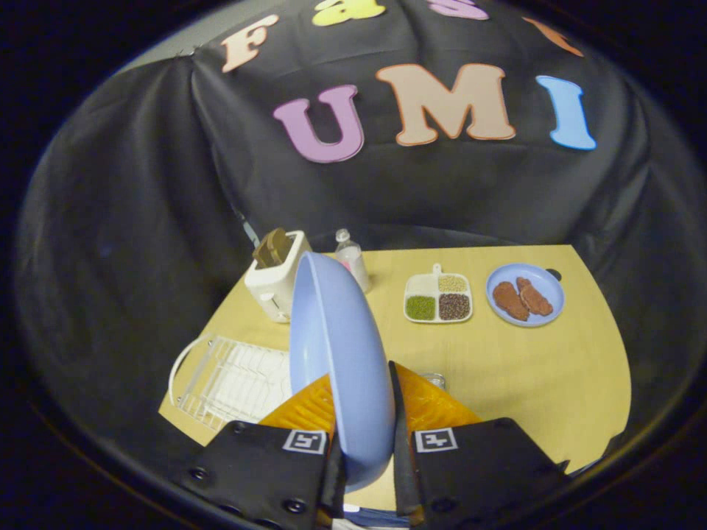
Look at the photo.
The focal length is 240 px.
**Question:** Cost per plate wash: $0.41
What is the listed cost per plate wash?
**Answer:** $0.41 per plate wash

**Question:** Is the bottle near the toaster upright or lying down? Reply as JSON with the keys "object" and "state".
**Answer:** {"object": "bottle", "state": "upright"}

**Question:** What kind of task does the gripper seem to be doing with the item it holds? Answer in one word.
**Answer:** Moving

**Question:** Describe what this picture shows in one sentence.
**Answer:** A gripper holds a light blue dish over a light wood table with a toaster, a bottle, a dish rack, a divided tray and a plate of brown food, in front of a black cloth with colourful letters.

**Question:** what depth is the white toaster at [273, 283] at
(Unit: metres)
**Answer:** 0.498 m

